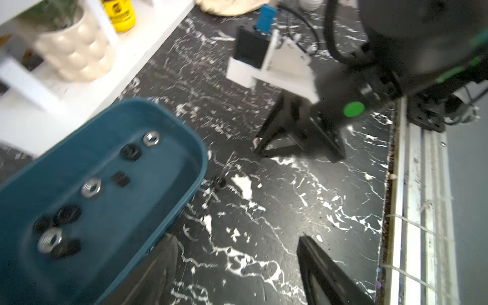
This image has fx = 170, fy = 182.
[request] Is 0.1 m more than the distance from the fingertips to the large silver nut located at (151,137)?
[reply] nope
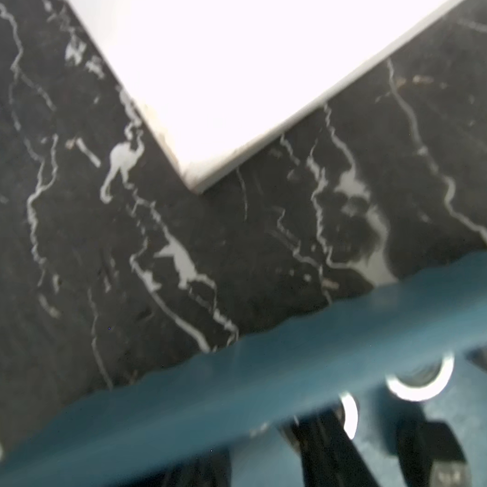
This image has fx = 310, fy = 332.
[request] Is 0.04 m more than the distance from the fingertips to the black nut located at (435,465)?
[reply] nope
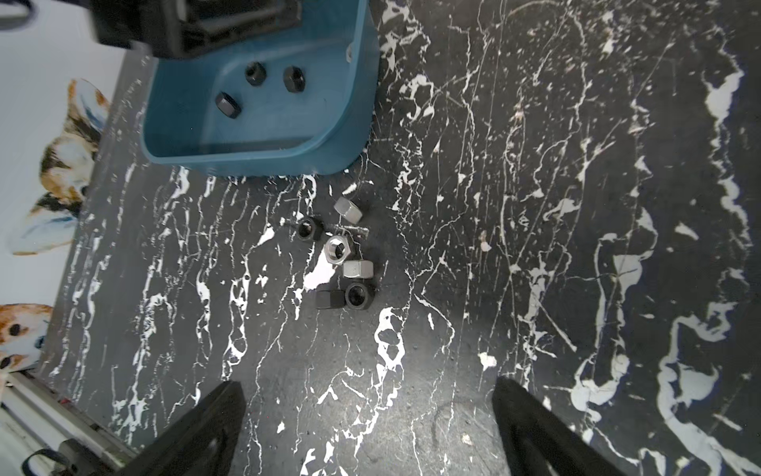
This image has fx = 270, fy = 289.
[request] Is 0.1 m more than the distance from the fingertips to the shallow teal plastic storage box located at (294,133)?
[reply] nope
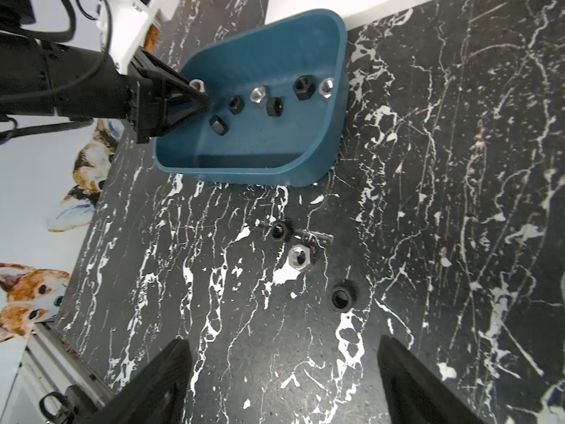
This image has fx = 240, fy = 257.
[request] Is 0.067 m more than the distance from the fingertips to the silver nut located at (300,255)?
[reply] nope
